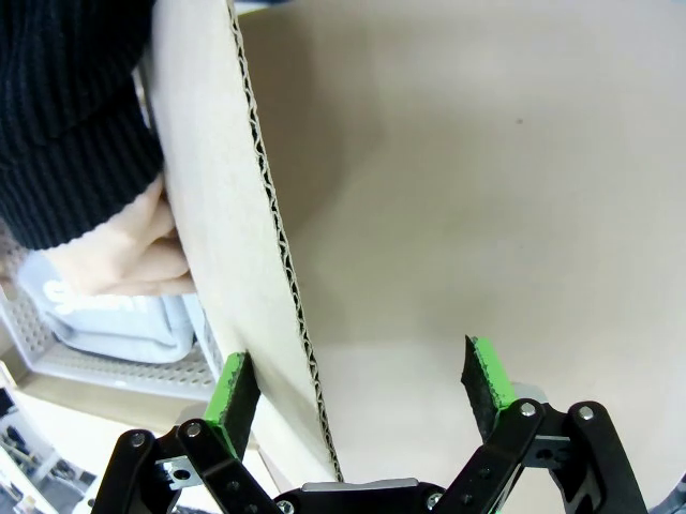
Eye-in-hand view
Input: How far from the camera would you say pixel (46, 288) is?
Output: roughly 0.290 m
Input: How far from the camera would you say pixel (310, 186) is?
Output: roughly 0.264 m
Input: How far from the camera would you say pixel (95, 382) is?
Output: roughly 0.311 m
Input: How far from the camera would you say pixel (187, 270) is?
Output: roughly 0.190 m
Input: How far from the camera would you say pixel (393, 236) is?
Output: roughly 0.266 m
